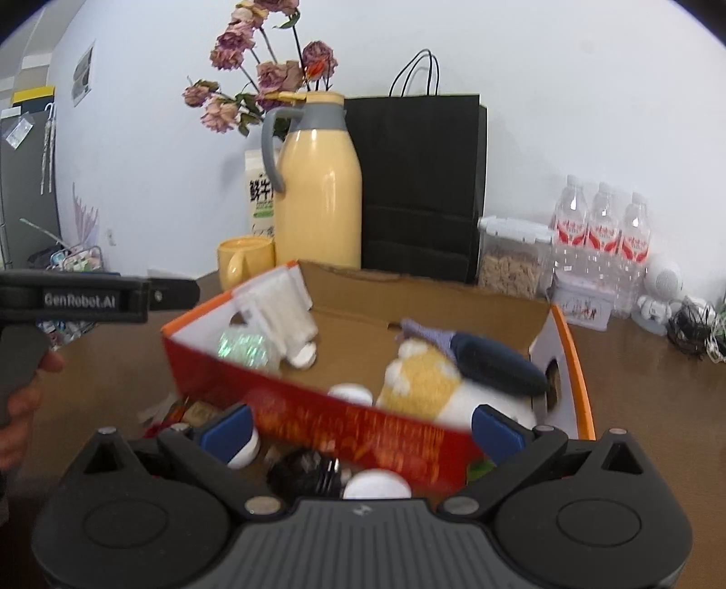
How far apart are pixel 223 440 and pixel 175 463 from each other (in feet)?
0.107

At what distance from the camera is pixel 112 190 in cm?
114.4

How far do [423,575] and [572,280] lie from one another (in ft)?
1.732

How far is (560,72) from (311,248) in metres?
0.553

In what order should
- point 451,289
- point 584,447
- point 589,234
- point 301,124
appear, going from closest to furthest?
1. point 584,447
2. point 451,289
3. point 301,124
4. point 589,234

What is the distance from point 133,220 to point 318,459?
55.95 inches

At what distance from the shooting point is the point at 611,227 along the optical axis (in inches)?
17.31

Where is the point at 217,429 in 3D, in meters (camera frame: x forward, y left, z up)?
(0.101, 0.049, -0.034)

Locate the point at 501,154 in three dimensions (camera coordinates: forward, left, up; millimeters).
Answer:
(521, -250, 315)

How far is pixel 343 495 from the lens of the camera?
19.1 cm

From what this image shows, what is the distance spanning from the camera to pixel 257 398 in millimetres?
225

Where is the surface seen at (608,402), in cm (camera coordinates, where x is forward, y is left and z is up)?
(28.6, -26.2, -8.1)

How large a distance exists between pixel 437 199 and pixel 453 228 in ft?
0.175

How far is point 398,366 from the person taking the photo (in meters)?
0.241

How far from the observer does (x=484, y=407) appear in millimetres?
122

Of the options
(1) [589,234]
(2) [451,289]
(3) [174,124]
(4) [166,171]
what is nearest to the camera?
(2) [451,289]

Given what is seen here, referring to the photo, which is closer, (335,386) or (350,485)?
(350,485)

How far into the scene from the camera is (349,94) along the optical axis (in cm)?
58.7

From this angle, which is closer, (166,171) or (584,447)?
(584,447)

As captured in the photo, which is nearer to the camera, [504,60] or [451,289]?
[451,289]

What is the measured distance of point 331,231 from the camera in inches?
18.80

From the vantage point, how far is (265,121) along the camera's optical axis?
384mm

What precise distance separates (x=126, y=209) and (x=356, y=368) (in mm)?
1398
